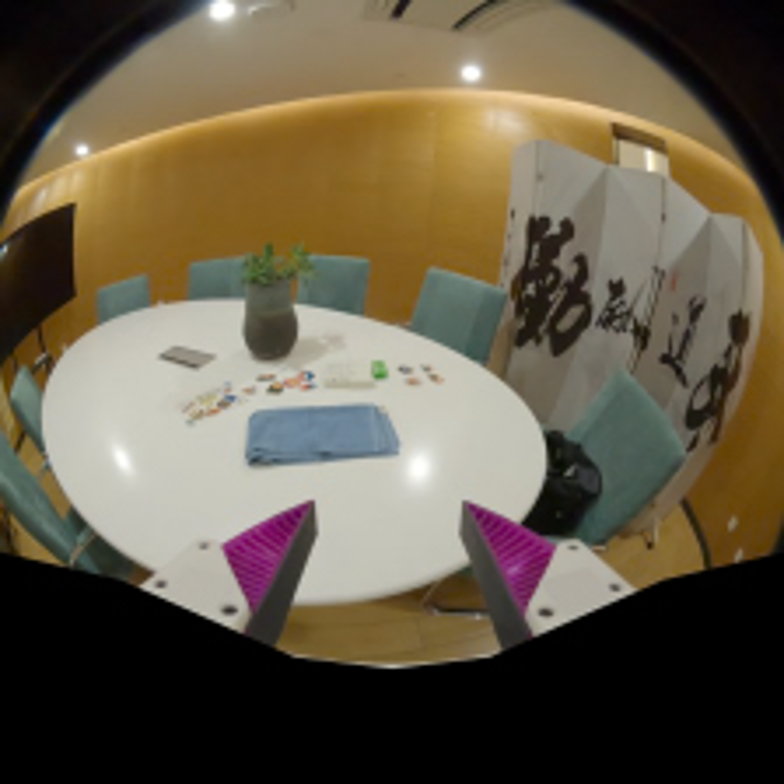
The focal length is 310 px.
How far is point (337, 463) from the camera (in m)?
0.666
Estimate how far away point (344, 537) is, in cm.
51.2
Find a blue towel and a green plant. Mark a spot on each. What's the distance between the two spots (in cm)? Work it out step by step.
Blue towel: pixel (313, 435), depth ≈ 70.6 cm
Green plant: pixel (264, 267), depth ≈ 84.5 cm
Offset in the image plane ≈ 53.6 cm
Depth offset = 84.5 - 70.6 = 13.9 cm
Distance = √(offset in the image plane² + depth offset²) = √(53.6² + 13.9²) = 55.4 cm
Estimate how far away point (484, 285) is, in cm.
143.5
